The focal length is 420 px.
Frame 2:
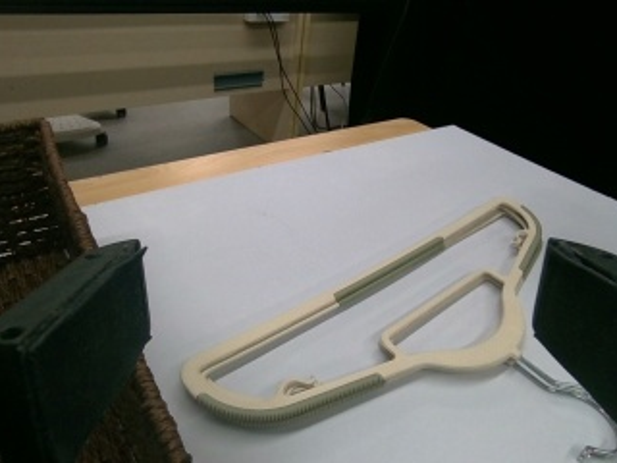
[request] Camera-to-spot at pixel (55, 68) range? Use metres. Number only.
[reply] 1.23
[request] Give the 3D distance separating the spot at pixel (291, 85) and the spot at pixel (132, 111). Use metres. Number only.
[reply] 0.95
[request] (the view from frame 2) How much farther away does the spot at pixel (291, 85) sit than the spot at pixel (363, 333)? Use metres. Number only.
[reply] 1.40
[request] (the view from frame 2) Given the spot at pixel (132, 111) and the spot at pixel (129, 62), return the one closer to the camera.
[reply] spot at pixel (129, 62)
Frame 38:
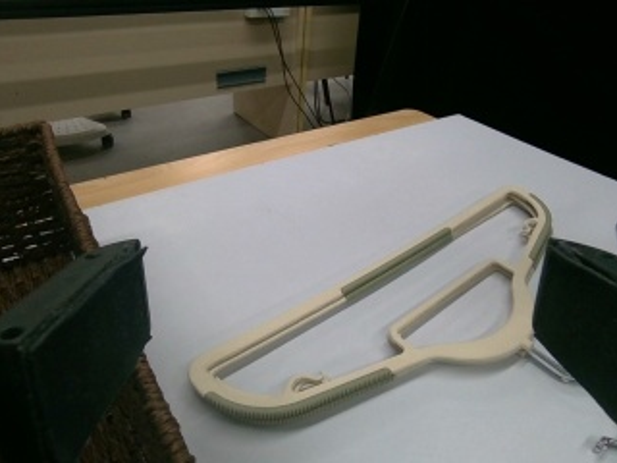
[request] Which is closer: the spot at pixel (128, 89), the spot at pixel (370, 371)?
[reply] spot at pixel (370, 371)
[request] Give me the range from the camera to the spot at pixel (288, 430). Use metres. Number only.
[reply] 0.25
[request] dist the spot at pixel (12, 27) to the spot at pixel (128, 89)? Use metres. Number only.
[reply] 0.35
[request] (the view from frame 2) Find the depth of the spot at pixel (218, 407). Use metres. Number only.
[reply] 0.26
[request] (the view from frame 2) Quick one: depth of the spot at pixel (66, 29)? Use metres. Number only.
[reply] 1.19
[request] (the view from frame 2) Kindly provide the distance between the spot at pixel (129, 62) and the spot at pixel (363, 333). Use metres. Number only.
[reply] 1.35
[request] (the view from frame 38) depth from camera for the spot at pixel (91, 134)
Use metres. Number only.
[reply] 1.72
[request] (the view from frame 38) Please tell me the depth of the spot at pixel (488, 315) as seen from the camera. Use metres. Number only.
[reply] 0.35
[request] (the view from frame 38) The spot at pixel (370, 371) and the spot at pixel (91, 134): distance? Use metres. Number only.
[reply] 1.79
